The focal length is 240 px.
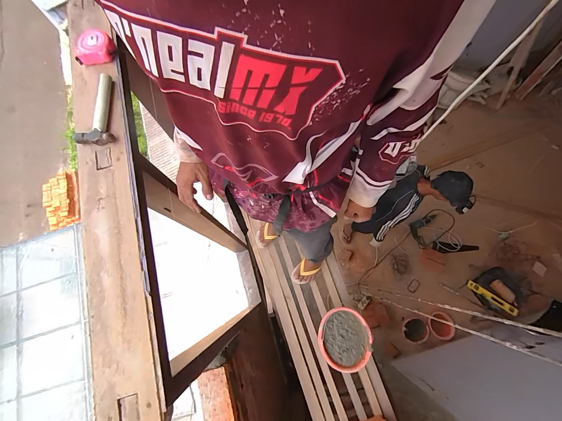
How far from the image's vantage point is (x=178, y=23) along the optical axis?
0.598 ft

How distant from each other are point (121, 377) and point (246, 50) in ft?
1.993

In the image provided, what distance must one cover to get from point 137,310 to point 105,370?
11.9 cm

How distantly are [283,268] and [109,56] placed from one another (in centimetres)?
113.7

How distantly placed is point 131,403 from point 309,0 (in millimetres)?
664

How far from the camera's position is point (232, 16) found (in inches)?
6.53

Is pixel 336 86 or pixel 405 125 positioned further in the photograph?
pixel 405 125

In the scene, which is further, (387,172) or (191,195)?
(191,195)

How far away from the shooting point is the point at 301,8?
0.157 meters

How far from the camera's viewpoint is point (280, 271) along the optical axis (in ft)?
4.439

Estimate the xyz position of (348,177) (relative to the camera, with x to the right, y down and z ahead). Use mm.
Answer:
(147, -71, 532)

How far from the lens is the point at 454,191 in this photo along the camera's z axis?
152.0 centimetres

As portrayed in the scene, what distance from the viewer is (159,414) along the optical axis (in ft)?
1.515

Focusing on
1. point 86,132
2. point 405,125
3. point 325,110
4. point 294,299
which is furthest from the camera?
point 294,299

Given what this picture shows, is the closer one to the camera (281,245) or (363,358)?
(363,358)

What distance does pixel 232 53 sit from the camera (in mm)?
186

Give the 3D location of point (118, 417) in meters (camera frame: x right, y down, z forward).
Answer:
(-0.308, 0.393, 0.463)

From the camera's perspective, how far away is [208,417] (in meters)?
0.839

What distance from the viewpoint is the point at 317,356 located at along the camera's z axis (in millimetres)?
1254

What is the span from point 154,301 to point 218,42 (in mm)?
529

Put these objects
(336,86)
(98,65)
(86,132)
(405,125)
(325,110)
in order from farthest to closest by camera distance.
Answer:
(98,65) → (86,132) → (405,125) → (325,110) → (336,86)

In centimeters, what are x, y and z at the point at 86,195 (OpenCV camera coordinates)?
(-46.4, -3.6, 58.1)

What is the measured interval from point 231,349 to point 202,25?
1.156 meters
